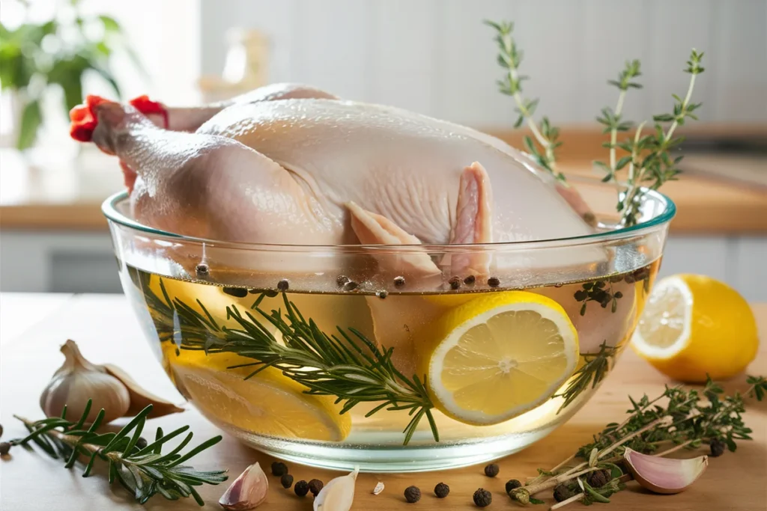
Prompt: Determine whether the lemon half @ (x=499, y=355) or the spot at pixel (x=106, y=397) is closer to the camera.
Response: the lemon half @ (x=499, y=355)

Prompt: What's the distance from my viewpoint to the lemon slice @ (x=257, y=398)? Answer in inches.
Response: 23.6in

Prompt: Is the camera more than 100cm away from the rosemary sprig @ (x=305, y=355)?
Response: no

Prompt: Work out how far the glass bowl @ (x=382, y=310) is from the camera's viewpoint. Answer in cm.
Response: 57.1cm

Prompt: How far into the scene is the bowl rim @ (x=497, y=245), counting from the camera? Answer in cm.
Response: 55.9cm

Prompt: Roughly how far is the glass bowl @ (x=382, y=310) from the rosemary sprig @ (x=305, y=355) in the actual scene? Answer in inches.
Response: 1.5in

